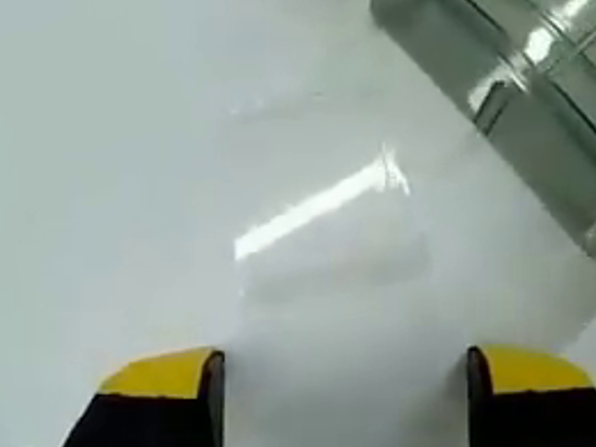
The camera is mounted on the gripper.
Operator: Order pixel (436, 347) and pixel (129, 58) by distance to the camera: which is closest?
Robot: pixel (436, 347)
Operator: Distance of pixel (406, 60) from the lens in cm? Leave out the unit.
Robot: 14.4
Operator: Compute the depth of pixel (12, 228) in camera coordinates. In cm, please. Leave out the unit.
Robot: 14.5
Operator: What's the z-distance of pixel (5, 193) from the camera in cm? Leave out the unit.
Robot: 14.8
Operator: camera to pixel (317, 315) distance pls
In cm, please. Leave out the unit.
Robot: 13.1
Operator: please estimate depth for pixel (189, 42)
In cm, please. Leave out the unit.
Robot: 15.3
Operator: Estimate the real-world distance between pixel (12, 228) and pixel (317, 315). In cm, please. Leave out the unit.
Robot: 10.6
